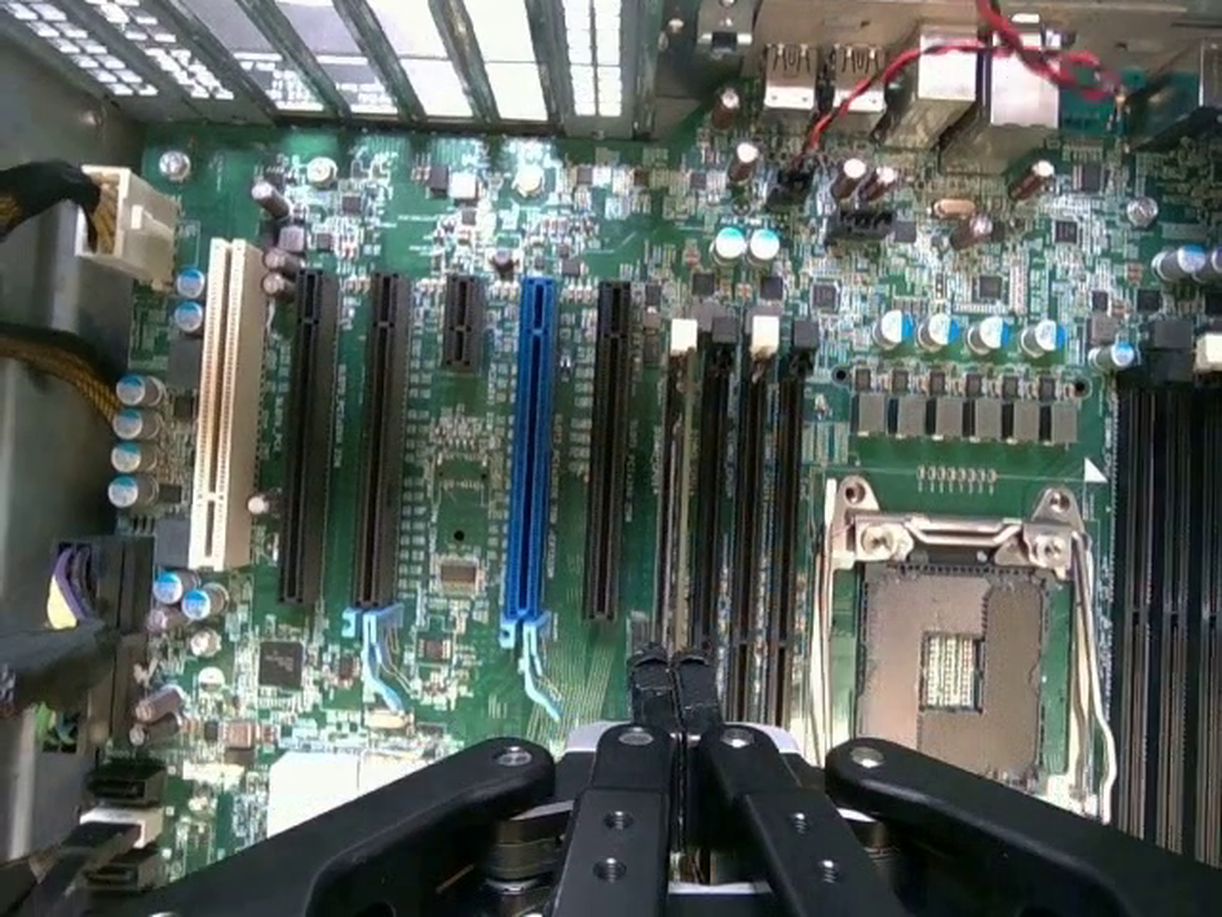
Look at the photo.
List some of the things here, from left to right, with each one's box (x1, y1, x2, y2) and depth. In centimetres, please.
black cable bundle: [0, 321, 120, 422]; 18.9 cm
white power connector: [76, 166, 179, 288]; 19.5 cm
green motherboard: [143, 105, 1212, 877]; 20.1 cm
red wire: [802, 0, 1119, 153]; 18.0 cm

